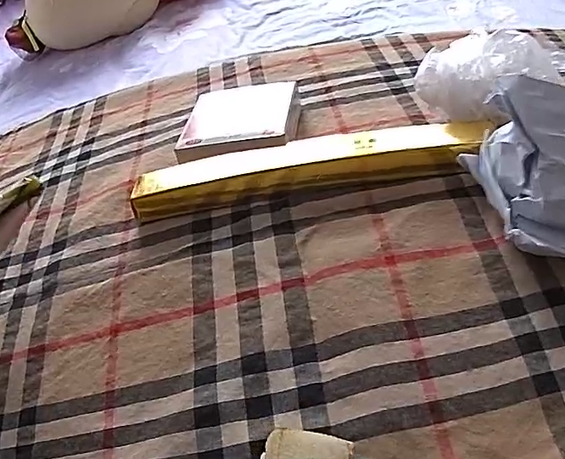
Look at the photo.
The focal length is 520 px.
For point (318,304) and point (492,16), which is farther from the camera?
Answer: Point (492,16).
For point (372,264) and point (477,339), which is farther from the camera?
Answer: Point (372,264).
For point (465,388) and point (59,279), which is farther from the camera?
Answer: Point (59,279).
